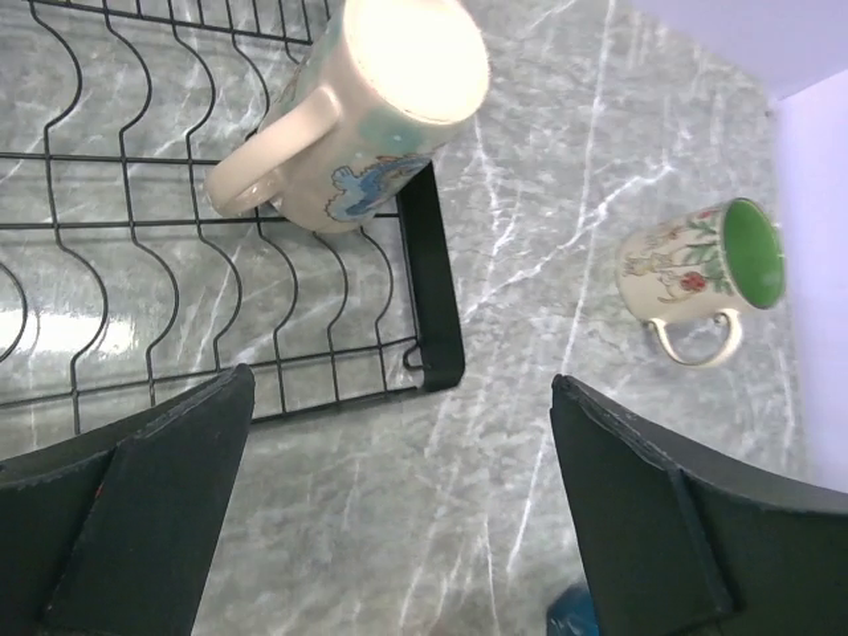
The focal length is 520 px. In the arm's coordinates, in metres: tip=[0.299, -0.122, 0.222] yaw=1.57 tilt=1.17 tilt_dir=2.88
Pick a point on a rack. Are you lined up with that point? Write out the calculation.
Rack: at (137, 292)
Where the gripper would land if lowered vertically: (241, 408)
Offset right in the image ~ -0.067 m
Offset up in the image ~ 0.065 m
Image right, in the arm's axes = (cos(yaw), sin(yaw)) = (cos(1.57), sin(1.57)) = (0.001, 1.000)
Image up, in the arm's axes = (-sin(yaw), cos(yaw)) = (-1.000, 0.001)
Move = offset right * image right + offset up * image up = -0.067 * (0.001, 1.000) + 0.065 * (-1.000, 0.001) = (-0.065, -0.067) m
Goal = tip + move = (0.299, -0.122) + (-0.065, -0.067) = (0.234, -0.189) m
Length of the move = sqrt((-0.065)**2 + (-0.067)**2) = 0.093 m
Lined up (within 0.02 m)? 0.093 >= 0.02, so no
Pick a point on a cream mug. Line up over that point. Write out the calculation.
Cream mug: at (392, 78)
Where the gripper would land if lowered vertically: (241, 408)
Offset right in the image ~ 0.014 m
Offset up in the image ~ 0.131 m
Image right, in the arm's axes = (cos(yaw), sin(yaw)) = (cos(1.57), sin(1.57)) = (0.001, 1.000)
Image up, in the arm's axes = (-sin(yaw), cos(yaw)) = (-1.000, 0.001)
Move = offset right * image right + offset up * image up = 0.014 * (0.001, 1.000) + 0.131 * (-1.000, 0.001) = (-0.131, 0.014) m
Goal = tip + move = (0.299, -0.122) + (-0.131, 0.014) = (0.168, -0.108) m
Length of the move = sqrt((-0.131)**2 + 0.014**2) = 0.132 m
Lined up before moving (within 0.02 m)? 0.132 >= 0.02, so no
